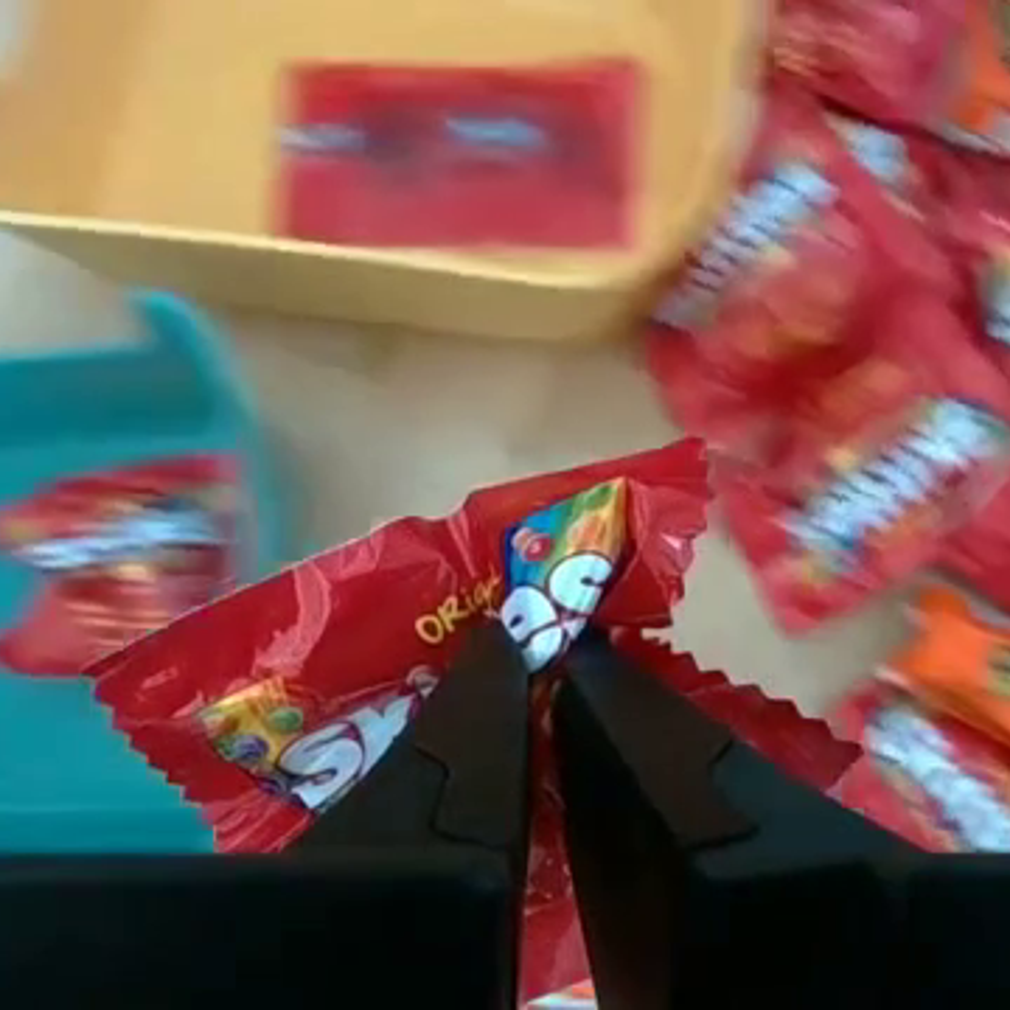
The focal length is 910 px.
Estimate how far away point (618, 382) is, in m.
0.27
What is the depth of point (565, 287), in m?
0.20
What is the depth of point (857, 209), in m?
0.25
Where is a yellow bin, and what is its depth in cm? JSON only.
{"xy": [96, 122], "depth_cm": 29.0}
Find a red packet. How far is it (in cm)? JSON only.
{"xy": [444, 155], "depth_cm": 27.8}
